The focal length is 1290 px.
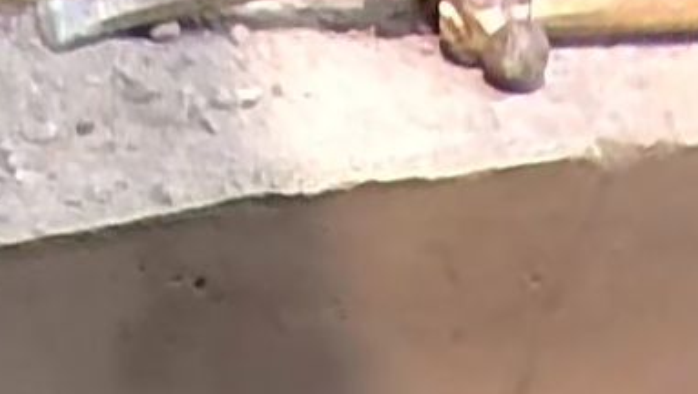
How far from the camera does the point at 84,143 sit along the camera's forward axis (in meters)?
0.459

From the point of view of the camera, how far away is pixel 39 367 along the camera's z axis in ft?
1.478

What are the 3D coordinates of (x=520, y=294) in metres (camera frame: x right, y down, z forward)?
(0.066, 0.038, 0.504)

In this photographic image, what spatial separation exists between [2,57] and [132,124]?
0.067 meters

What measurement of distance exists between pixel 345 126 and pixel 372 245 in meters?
0.047

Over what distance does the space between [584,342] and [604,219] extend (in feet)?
0.217

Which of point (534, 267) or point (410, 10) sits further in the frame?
point (410, 10)

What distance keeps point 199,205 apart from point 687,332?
0.234m

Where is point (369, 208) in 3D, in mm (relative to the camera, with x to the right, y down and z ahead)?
(7, 4, 452)

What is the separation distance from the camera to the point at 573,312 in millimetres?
517

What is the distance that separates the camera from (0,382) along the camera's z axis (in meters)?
0.448

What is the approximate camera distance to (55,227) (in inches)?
16.46

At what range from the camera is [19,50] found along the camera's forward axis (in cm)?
50.5

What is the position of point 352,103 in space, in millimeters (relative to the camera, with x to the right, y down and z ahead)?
(1, -36, 493)

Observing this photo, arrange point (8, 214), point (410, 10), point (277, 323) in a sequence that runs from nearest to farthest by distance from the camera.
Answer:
point (8, 214) < point (277, 323) < point (410, 10)

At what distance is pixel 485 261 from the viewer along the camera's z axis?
48.9 centimetres

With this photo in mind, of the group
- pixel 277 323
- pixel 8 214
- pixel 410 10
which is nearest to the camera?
pixel 8 214

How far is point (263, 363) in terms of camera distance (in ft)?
1.593

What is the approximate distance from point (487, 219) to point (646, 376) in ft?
0.451

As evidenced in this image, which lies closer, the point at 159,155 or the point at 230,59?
the point at 159,155

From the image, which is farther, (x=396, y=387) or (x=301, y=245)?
(x=396, y=387)

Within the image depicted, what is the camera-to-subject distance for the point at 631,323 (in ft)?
1.760

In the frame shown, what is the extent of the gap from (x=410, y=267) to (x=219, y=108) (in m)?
0.092
